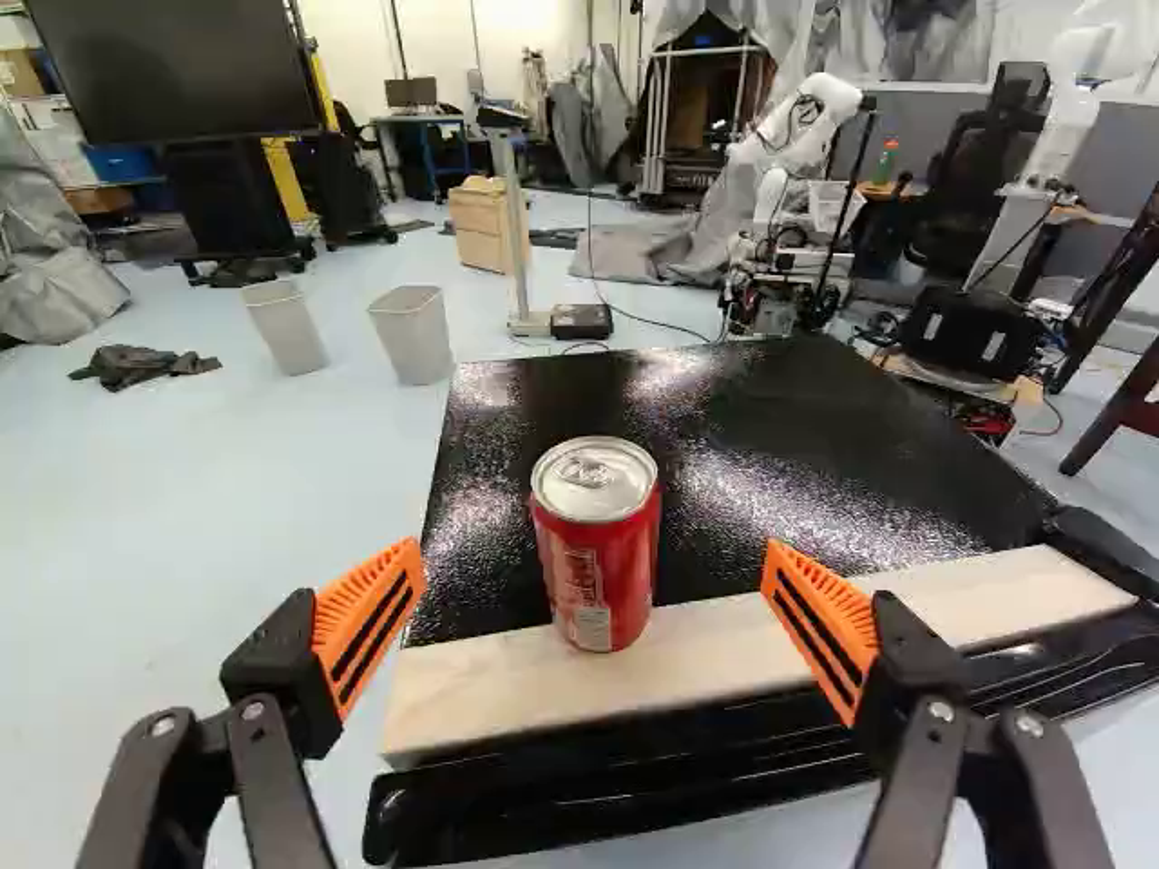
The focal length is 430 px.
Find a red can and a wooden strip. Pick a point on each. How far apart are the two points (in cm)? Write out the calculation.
Red can: at (593, 484), depth ≈ 18.2 cm
Wooden strip: at (464, 692), depth ≈ 21.5 cm
Gap in the image plane ≈ 12.4 cm
Depth gap = 21.5 - 18.2 = 3.3 cm
Straight-line distance = sqrt(gap in the image plane^2 + depth gap^2) = sqrt(12.4^2 + 3.3^2) = 12.8 cm
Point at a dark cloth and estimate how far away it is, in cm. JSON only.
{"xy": [122, 366], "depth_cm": 204.8}
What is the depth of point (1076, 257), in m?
2.247
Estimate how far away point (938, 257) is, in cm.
210.8
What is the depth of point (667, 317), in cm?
273.0
